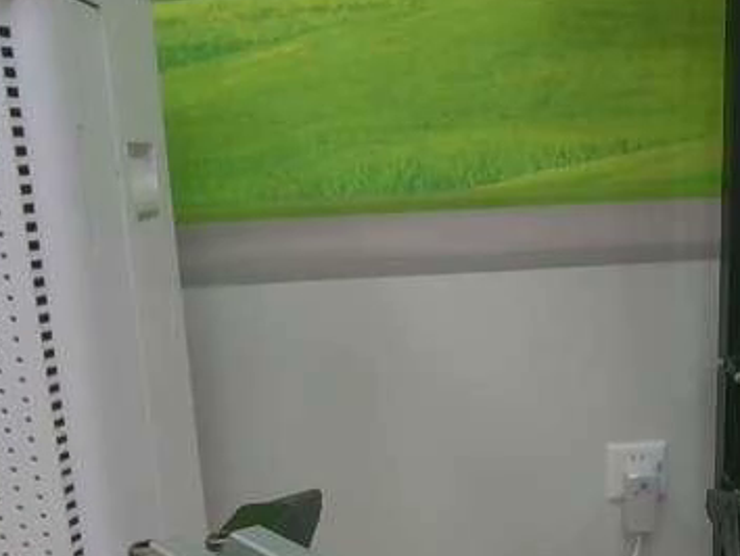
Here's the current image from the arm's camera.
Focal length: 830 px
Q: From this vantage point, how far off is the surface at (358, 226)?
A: 43.5 in.
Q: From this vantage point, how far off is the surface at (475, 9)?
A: 41.3 in.
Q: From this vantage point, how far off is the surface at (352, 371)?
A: 44.8 in.
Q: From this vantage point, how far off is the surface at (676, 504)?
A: 44.6 in.
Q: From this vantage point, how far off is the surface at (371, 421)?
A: 45.2 in.
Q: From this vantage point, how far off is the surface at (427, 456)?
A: 45.2 in.
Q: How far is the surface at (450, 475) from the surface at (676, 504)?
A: 13.0 in.
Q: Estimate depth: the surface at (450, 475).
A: 45.3 in.
